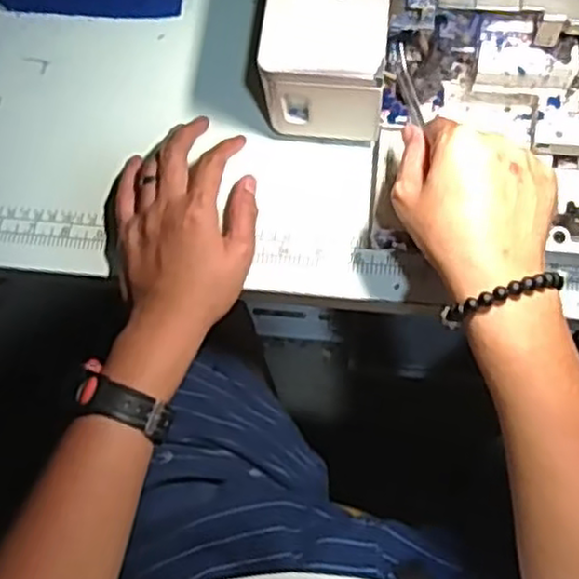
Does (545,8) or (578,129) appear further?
(578,129)

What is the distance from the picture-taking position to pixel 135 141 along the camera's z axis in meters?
0.51

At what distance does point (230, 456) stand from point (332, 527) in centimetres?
8.8

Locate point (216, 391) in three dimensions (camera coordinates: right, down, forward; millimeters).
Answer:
(-57, 77, 580)

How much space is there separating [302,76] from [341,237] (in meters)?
0.12

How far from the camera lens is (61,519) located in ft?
1.28

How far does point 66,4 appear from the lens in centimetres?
53.6

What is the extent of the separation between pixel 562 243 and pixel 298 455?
273 millimetres

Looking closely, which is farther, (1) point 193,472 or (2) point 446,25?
(1) point 193,472

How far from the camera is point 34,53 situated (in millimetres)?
532

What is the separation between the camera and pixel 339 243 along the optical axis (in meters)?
0.49

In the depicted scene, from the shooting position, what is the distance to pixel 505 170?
1.207 ft

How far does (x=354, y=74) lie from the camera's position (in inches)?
15.89

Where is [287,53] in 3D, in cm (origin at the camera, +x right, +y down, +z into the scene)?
(-0.1, -14.3, 41.1)

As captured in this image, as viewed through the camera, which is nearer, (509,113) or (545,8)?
(545,8)

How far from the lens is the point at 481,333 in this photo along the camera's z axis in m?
0.36

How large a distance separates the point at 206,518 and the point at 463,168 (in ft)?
0.95

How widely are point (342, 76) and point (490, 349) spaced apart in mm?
178

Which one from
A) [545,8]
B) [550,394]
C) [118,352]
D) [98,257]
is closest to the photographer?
[550,394]

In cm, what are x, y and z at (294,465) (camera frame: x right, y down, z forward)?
(0.5, 13.0, 56.2)

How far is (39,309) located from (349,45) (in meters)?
1.00

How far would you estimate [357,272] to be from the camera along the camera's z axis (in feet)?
1.57

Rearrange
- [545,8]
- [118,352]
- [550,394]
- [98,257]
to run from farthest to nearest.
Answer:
1. [98,257]
2. [118,352]
3. [545,8]
4. [550,394]
